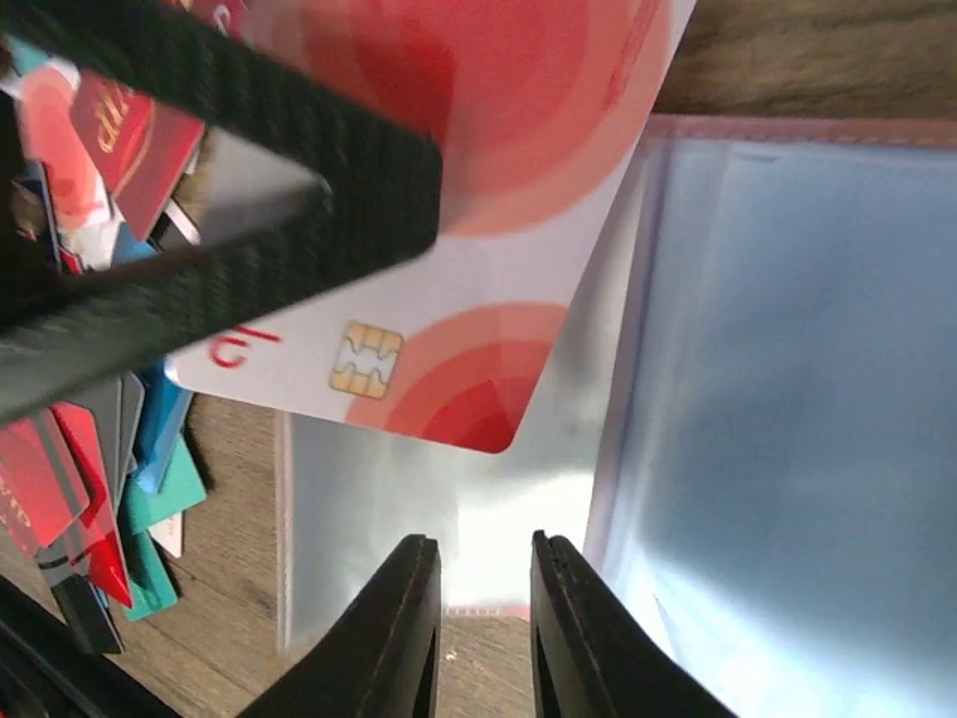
If the robot grabbed at the view's centre and missed the card holder at pixel (772,527), on which side of the card holder at pixel (772,527) did that attempt land, right or left?
=> Left.
If a curtain were drawn across the photo starting from the right edge, would the red VIP card at pixel (141,141) be hidden before the centre is?
=> No.
